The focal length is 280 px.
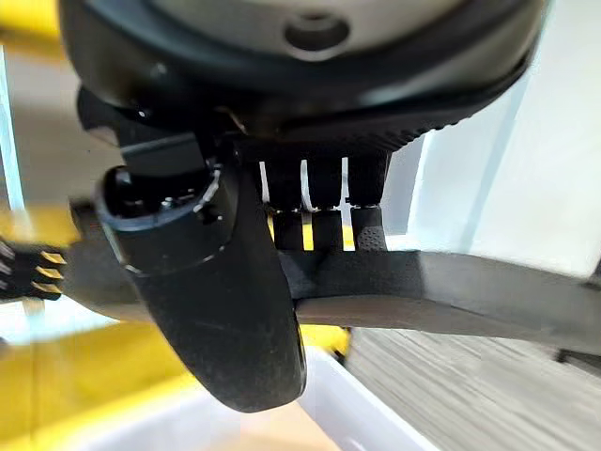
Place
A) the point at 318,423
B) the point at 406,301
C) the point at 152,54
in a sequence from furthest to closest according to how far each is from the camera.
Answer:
the point at 318,423 → the point at 406,301 → the point at 152,54

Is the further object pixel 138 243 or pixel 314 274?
pixel 314 274

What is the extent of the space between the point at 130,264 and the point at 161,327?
22mm

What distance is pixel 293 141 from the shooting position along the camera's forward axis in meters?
0.07

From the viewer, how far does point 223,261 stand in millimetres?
67

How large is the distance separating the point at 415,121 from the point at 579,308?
3.30 inches

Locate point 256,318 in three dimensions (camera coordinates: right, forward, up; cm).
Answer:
(-1.2, 7.9, -2.4)

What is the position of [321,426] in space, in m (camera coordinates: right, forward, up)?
(0.037, 0.447, -0.305)

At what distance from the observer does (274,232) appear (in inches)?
5.26

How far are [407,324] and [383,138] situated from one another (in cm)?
6.6

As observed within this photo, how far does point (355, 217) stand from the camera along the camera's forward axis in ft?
0.43

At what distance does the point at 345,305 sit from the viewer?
99 millimetres

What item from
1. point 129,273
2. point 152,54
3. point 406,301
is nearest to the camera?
point 152,54

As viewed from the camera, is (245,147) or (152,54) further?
(245,147)

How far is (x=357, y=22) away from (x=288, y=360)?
0.09 metres

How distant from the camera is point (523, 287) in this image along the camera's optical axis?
3.78 inches

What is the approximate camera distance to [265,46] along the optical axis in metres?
0.05

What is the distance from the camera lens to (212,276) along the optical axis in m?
0.07

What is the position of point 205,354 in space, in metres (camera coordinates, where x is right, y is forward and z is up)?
(-0.026, 0.079, -0.034)

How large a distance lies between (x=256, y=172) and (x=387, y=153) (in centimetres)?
5.8

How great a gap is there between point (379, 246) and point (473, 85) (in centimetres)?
8.4

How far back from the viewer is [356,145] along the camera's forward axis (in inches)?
3.39

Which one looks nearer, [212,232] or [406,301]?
[212,232]
